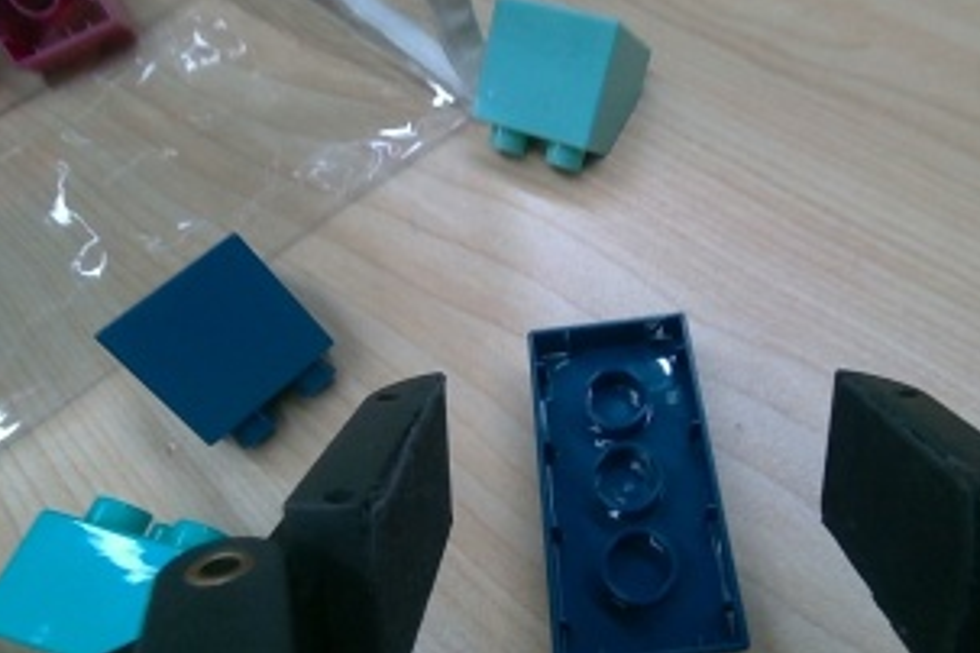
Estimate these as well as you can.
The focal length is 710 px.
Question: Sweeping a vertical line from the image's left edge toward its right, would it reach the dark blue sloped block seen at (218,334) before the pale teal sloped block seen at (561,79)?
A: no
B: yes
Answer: B

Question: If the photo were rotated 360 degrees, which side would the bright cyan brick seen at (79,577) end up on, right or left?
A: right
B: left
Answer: B

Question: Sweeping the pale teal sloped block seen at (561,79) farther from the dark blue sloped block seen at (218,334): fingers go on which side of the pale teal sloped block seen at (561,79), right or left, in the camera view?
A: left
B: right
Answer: A

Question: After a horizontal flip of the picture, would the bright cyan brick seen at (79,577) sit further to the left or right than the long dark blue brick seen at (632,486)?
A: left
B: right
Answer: B

